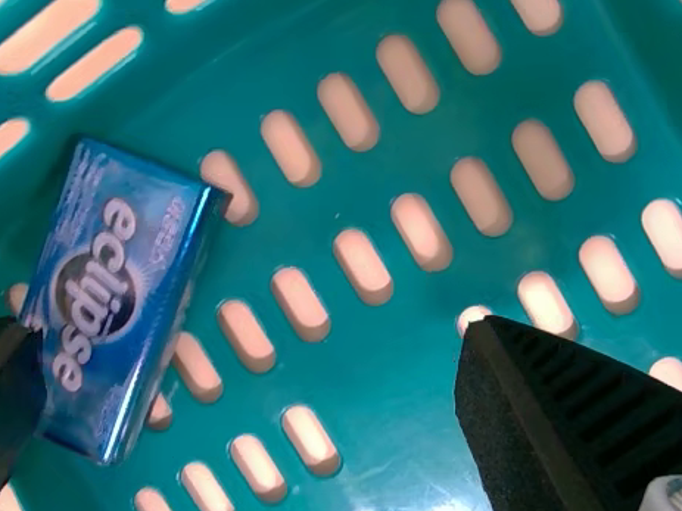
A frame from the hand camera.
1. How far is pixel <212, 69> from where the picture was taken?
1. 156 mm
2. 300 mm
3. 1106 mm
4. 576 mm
1. 156 mm
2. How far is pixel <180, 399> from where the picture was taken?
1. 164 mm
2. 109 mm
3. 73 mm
1. 164 mm
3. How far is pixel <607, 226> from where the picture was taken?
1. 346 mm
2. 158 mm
2. 158 mm
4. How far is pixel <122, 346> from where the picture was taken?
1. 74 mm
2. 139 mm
2. 139 mm
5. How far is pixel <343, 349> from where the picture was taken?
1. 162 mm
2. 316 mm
1. 162 mm
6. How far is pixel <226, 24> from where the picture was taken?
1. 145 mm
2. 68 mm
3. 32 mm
1. 145 mm
